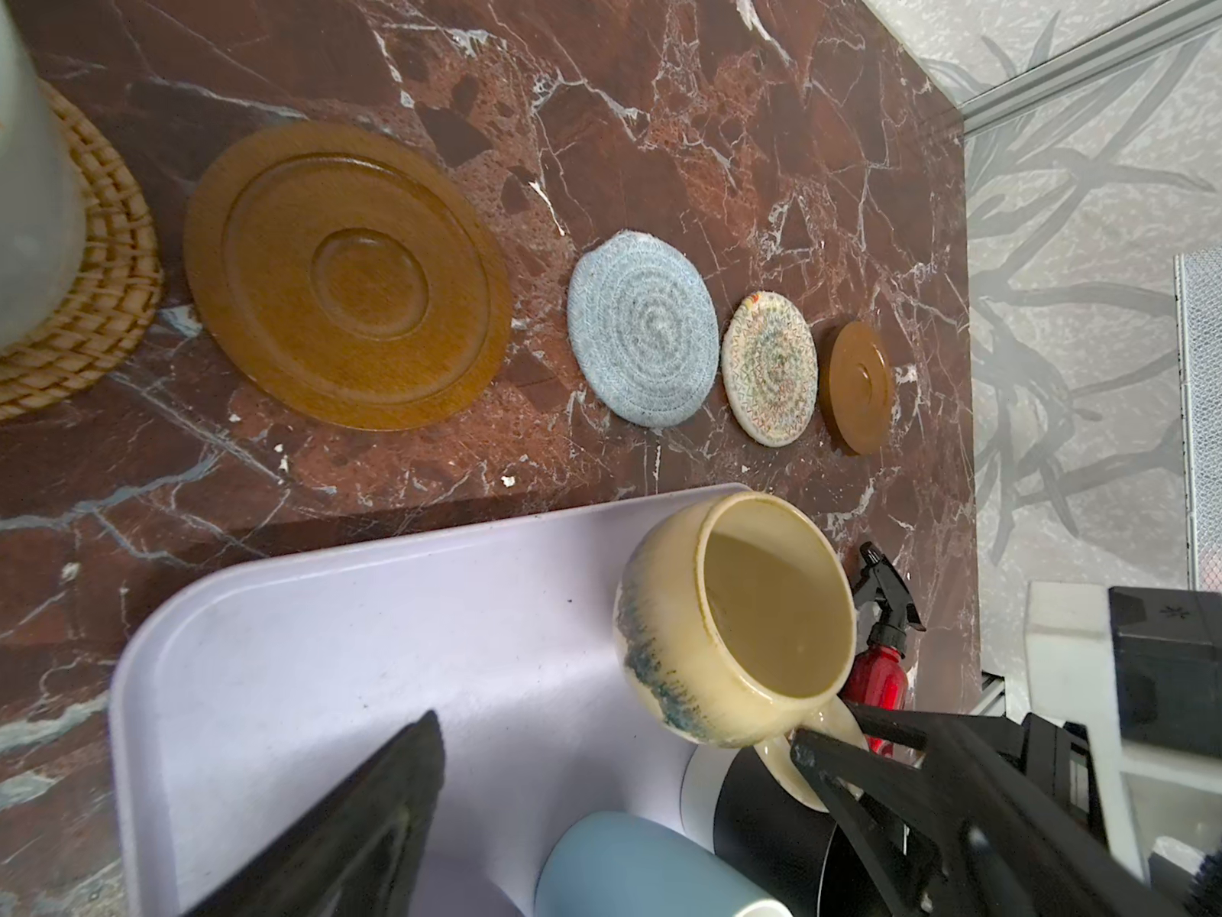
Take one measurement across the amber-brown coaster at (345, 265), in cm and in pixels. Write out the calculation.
Physical size ≈ 10.6 cm
Edge pixels: (248, 376), (446, 179)
Size in pixels = sqrt((446 - 248)^2 + (376 - 179)^2) = 279 px
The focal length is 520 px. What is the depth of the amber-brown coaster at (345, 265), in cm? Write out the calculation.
Distance from the camera = focal length * physical size / size in pixels = 520 * 10.6 / 279 = 19.8 cm
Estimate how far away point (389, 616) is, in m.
0.209
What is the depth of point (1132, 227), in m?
0.609
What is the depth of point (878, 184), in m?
0.508
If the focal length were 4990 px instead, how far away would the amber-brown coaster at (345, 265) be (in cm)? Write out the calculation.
Distance from the camera = focal length * physical size / size in pixels = 4990 * 10.6 / 279 = 189.6 cm
